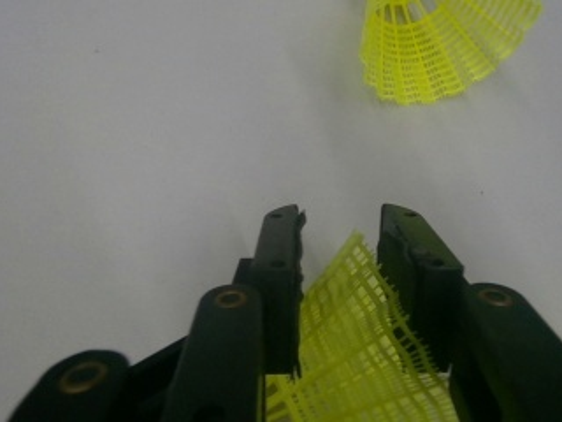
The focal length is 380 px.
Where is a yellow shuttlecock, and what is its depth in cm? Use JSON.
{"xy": [436, 44], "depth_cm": 16.0}
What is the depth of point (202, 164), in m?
0.14
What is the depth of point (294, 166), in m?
0.14
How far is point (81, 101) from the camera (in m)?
0.14
